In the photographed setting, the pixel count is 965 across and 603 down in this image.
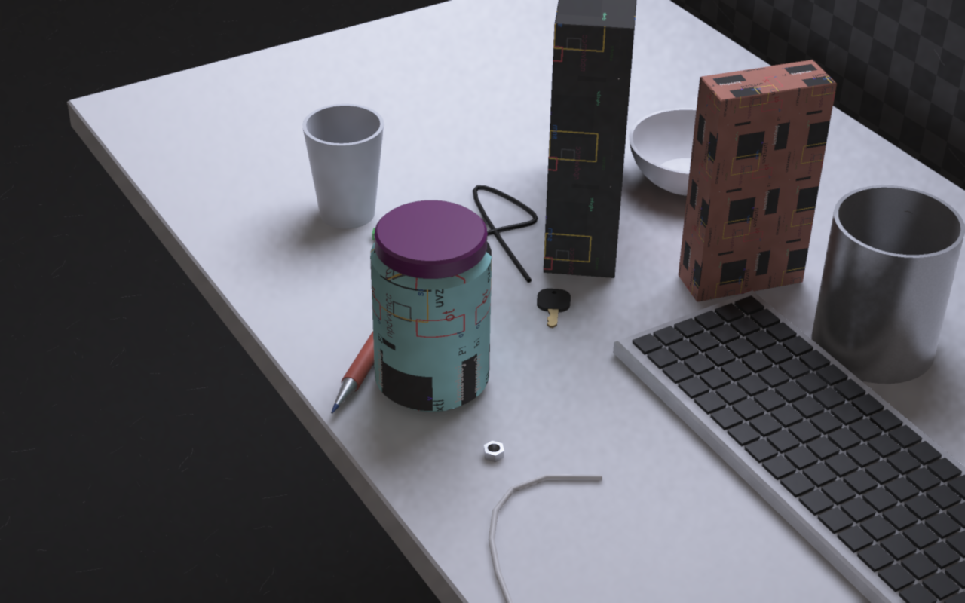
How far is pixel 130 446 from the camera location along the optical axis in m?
2.127

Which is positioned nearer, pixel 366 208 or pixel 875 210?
pixel 875 210

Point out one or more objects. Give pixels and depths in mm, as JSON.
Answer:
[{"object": "nut", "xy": [495, 448], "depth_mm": 1075}, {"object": "marker", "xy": [356, 372], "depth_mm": 1121}]

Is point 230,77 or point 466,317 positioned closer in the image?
point 466,317

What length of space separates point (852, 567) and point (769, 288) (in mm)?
309

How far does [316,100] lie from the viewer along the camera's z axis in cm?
145.7

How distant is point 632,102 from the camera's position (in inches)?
57.57

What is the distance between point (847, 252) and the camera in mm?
1096

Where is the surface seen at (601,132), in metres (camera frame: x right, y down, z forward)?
(0.089, -0.126, 1.159)

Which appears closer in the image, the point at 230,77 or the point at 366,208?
the point at 366,208

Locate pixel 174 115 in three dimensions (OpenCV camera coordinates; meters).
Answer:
(-0.283, -0.171, 1.432)

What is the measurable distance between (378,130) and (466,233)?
226 mm

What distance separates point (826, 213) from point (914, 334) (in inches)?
8.88

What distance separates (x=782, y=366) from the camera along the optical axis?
1127mm

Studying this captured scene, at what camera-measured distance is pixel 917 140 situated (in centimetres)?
145.9

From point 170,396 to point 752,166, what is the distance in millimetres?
1261

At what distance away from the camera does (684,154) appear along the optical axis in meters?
1.377

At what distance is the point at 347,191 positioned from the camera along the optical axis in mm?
1262
